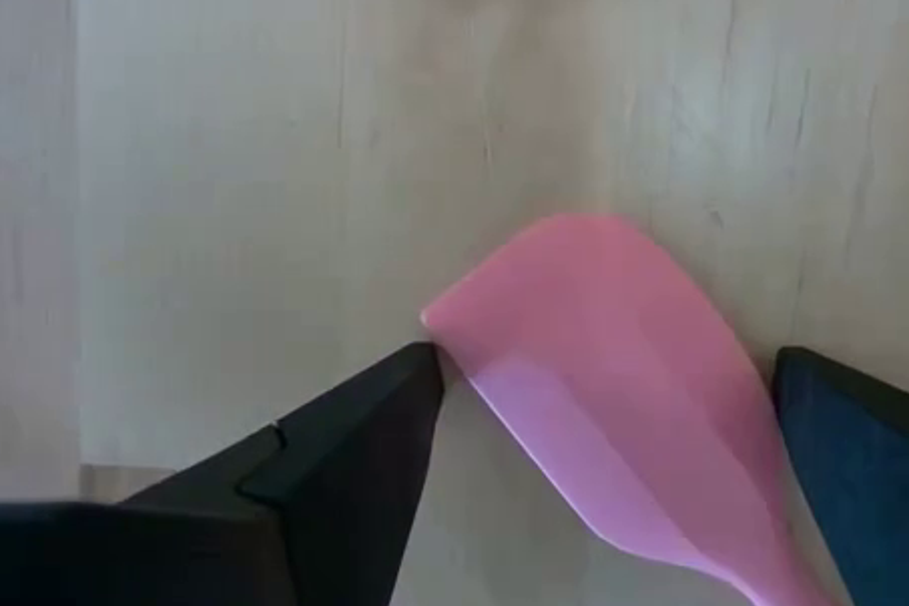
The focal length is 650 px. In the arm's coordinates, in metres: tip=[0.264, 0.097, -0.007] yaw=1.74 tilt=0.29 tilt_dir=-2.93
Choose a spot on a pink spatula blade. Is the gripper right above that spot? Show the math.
Pink spatula blade: at (615, 392)
Going straight down, the gripper lands at: (607, 371)
Gap right in the picture: about 0.000 m
Gap up in the picture: about -0.001 m
Picture right, in the arm's axes = (cos(yaw), sin(yaw)) = (cos(1.74), sin(1.74)) = (-0.168, 0.986)
Picture up, in the arm's axes = (-sin(yaw), cos(yaw)) = (-0.986, -0.168)
Move = gap right * picture right + gap up * picture up = 0.000 * (-0.168, 0.986) + (-0.001) * (-0.986, -0.168) = (0.001, 0.000) m
Target = tip + move = (0.264, 0.097) + (0.001, 0.000) = (0.265, 0.097) m
Distance to move = sqrt(0.001^2 + 0.000^2) = 0.001 m
Lined up (within 0.02 m)? 0.001 < 0.02, so yes
